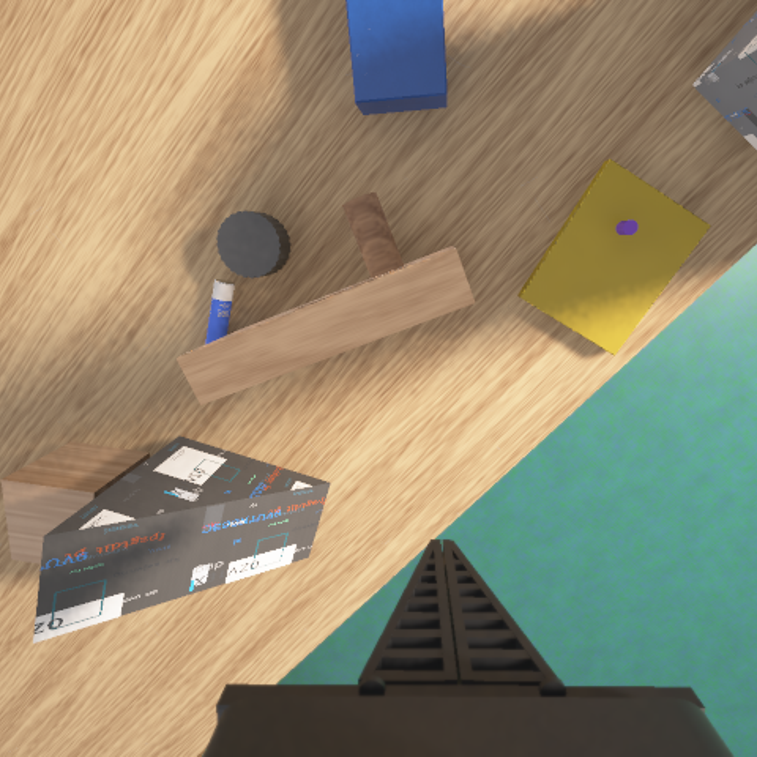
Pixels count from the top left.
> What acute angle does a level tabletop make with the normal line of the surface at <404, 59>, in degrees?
~90 deg
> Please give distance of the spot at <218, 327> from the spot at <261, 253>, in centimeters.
~5.1 cm
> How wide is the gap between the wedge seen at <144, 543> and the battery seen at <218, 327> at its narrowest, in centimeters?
~5.8 cm
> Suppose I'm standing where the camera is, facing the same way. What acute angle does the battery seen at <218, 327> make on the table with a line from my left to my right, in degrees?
~76 deg
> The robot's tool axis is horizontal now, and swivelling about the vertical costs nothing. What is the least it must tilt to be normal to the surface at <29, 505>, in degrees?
~90 deg
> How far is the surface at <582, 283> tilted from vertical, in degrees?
~90 deg
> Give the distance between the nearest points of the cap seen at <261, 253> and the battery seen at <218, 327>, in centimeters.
~0.9 cm
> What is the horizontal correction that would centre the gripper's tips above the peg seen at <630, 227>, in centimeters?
~13.7 cm
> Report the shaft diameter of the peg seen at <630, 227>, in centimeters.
~0.7 cm
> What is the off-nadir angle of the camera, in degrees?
~18 deg
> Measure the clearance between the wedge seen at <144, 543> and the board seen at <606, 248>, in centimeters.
~16.1 cm
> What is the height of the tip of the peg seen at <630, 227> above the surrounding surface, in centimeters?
~1.1 cm
